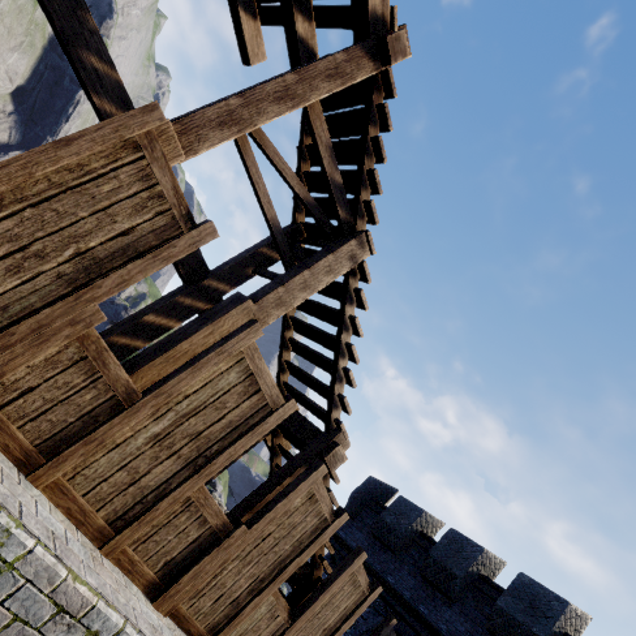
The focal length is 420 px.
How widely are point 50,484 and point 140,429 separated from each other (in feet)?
2.49

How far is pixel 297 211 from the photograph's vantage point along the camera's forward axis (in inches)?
256

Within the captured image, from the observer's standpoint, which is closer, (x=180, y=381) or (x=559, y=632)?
(x=180, y=381)

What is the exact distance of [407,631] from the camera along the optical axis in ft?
43.5

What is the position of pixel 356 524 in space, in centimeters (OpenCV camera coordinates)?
(147, 827, 1717)

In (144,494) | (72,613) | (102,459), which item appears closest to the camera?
(72,613)

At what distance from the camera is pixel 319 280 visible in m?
5.20

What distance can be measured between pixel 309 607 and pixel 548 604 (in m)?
9.21

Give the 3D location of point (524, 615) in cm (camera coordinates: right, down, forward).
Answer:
(530, 770, 1148)

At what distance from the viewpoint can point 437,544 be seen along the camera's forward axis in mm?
14306

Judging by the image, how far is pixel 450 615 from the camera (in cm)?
1273

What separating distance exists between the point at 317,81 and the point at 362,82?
3.64 feet

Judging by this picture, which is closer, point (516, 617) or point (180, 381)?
point (180, 381)

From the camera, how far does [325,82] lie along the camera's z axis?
4508mm

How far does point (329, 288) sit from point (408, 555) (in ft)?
41.6

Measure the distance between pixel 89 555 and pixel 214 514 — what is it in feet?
4.05

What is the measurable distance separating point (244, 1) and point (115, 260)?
17.5 feet

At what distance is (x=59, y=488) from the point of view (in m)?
3.24

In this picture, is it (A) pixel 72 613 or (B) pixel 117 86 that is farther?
(B) pixel 117 86

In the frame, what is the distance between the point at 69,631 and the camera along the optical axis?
116 inches

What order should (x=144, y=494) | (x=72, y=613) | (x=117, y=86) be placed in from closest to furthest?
1. (x=72, y=613)
2. (x=144, y=494)
3. (x=117, y=86)

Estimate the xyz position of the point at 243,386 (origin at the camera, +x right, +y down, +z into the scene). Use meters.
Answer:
(-0.75, 0.66, 4.08)

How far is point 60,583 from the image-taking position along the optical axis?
2.80 metres
